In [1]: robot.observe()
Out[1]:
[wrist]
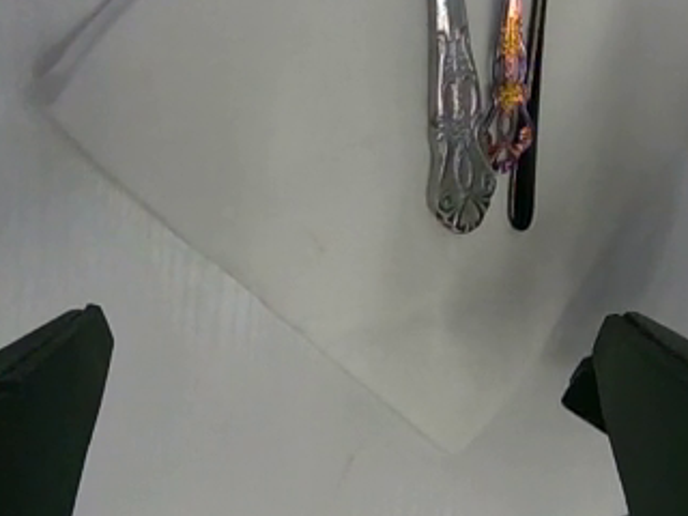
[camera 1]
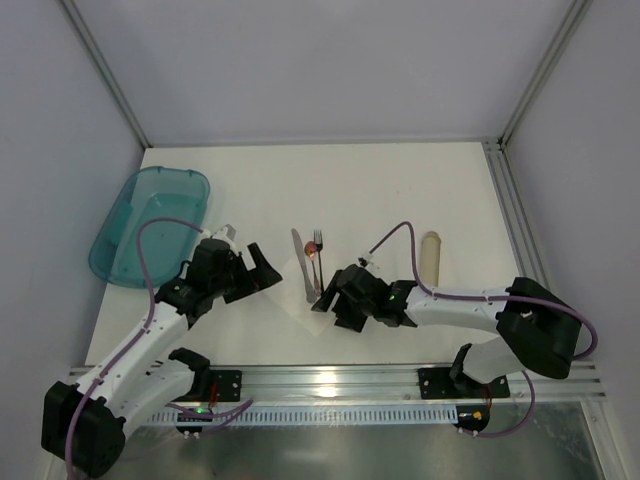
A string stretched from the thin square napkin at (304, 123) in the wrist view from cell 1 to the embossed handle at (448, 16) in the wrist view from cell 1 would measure 5.8 centimetres.
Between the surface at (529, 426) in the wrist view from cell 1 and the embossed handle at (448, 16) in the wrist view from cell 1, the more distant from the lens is the surface at (529, 426) in the wrist view from cell 1.
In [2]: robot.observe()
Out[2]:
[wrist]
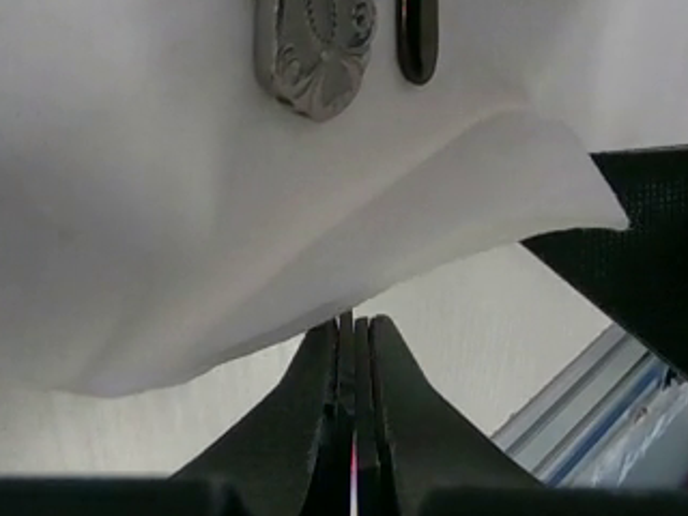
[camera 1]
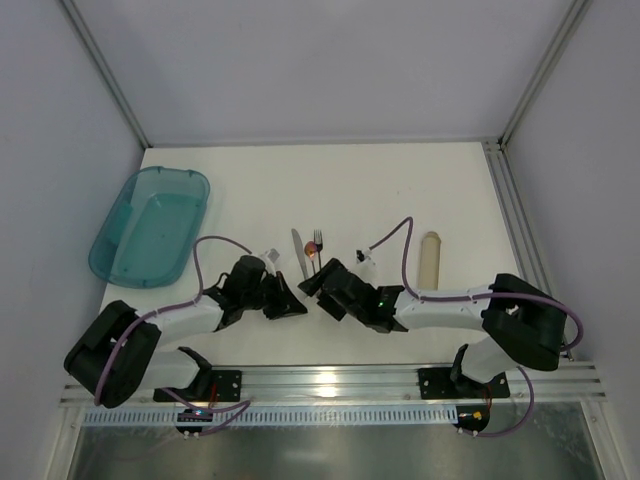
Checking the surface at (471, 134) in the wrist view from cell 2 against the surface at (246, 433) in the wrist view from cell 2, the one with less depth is the surface at (246, 433) in the wrist view from cell 2.
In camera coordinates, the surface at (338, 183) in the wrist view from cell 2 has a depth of 17.0 centimetres.
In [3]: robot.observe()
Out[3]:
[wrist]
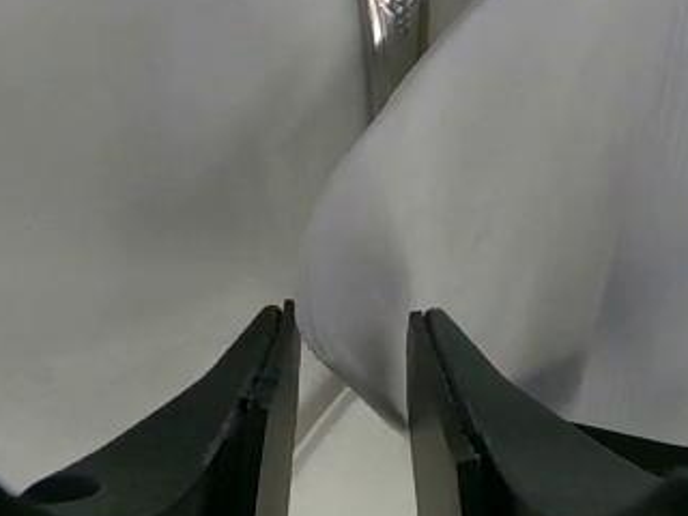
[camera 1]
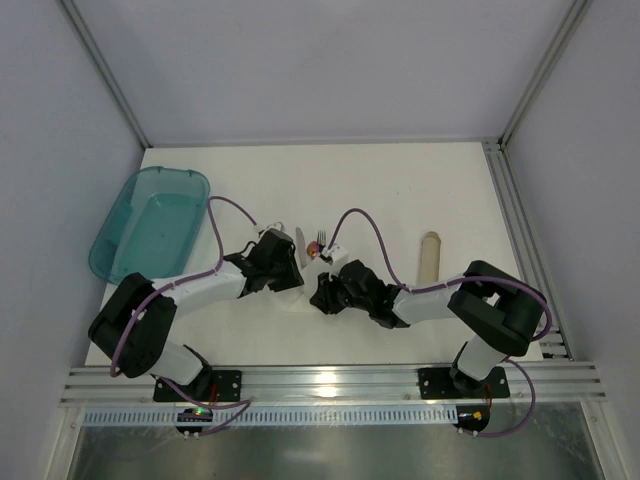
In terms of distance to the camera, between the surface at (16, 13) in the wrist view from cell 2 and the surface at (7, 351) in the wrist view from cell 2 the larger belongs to the surface at (7, 351) in the wrist view from cell 2.
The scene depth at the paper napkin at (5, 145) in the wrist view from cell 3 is 13.5 centimetres.
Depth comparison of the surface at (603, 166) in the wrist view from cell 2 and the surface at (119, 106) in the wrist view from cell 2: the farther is the surface at (603, 166) in the wrist view from cell 2.
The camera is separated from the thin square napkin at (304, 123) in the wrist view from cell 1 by 24.4 centimetres.
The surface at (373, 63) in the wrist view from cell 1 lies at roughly 25.2 centimetres from the camera.
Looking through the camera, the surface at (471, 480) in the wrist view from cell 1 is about 32.9 centimetres away.
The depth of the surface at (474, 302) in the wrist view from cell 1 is 30.2 centimetres.
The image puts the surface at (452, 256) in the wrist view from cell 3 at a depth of 17.0 centimetres.
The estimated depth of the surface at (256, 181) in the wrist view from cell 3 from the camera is 15.4 centimetres.
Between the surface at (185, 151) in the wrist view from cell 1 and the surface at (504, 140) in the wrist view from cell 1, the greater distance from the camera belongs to the surface at (504, 140) in the wrist view from cell 1.
